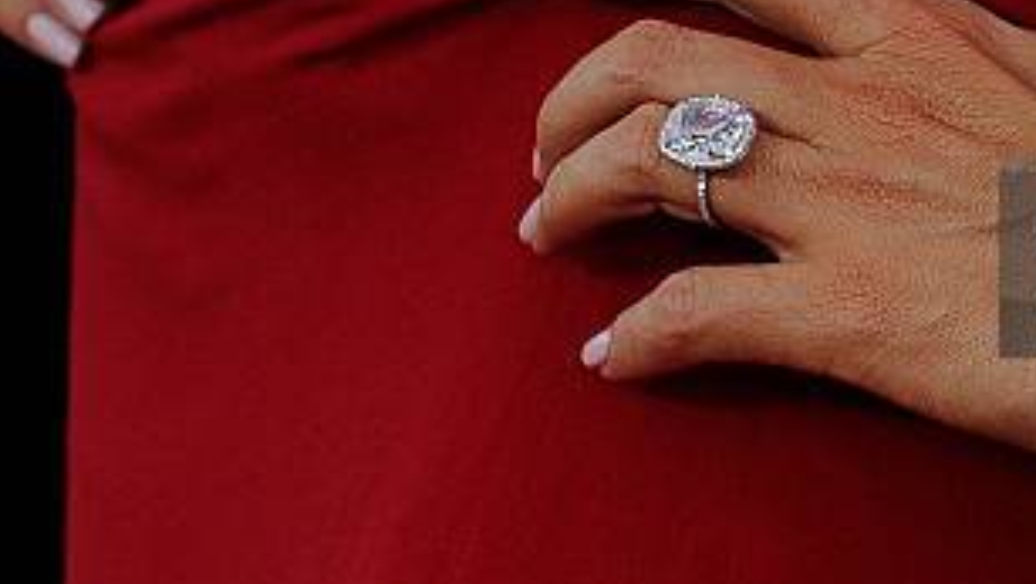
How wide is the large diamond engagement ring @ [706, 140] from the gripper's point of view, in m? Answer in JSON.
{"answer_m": 0.017}
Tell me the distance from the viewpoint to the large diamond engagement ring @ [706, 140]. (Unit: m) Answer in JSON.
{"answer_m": 0.854}
